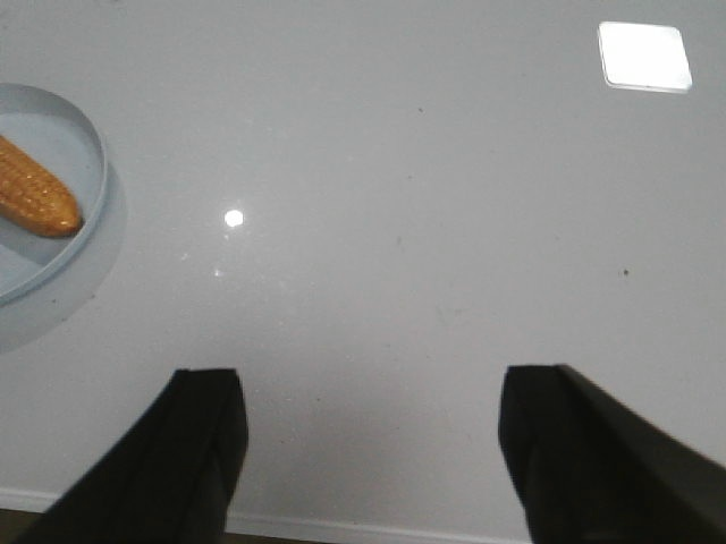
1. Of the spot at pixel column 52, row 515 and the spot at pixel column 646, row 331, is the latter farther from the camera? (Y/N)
Y
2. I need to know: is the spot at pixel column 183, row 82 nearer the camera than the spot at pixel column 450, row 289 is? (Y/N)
N
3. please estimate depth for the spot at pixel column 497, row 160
Approximately 41.5 cm
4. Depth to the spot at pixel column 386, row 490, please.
Approximately 30.9 cm
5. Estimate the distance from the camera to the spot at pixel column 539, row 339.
Approximately 35.1 cm
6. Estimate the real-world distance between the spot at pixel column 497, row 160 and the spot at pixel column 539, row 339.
Approximately 13.9 cm
